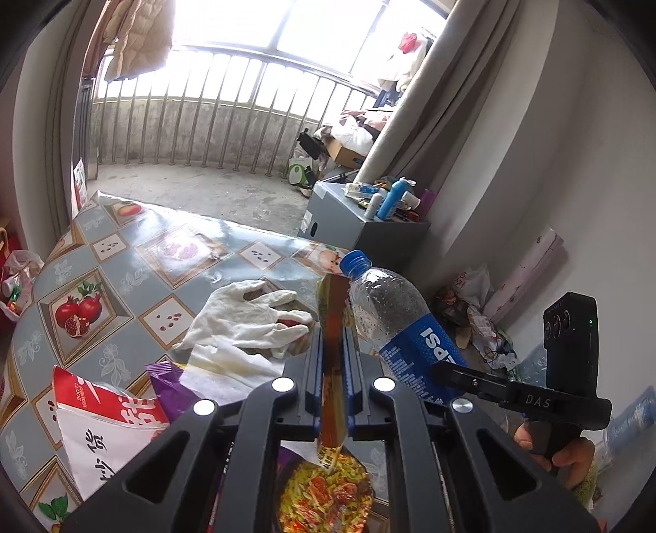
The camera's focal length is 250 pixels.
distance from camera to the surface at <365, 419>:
0.066 m
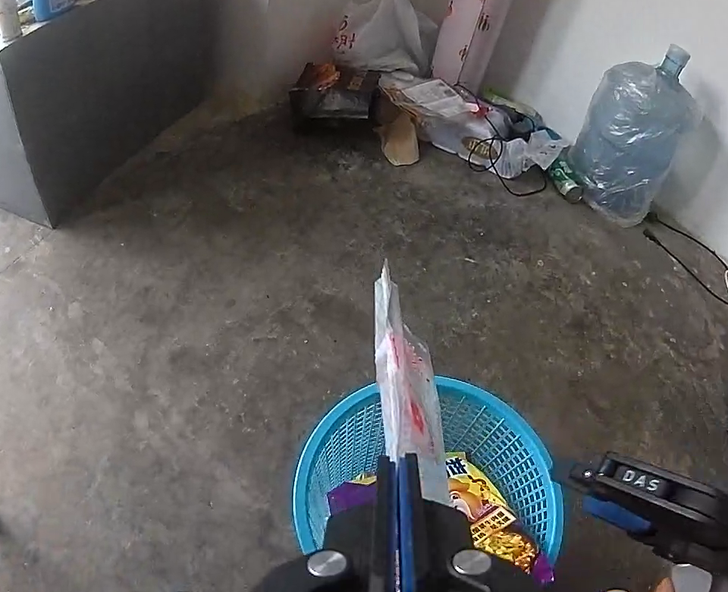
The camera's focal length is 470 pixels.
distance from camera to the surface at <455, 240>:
0.911 m
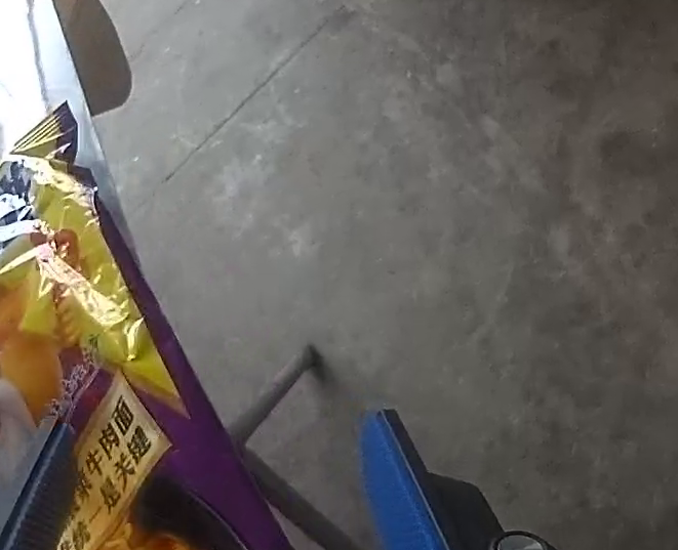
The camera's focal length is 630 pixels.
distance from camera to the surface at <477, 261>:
0.625 m
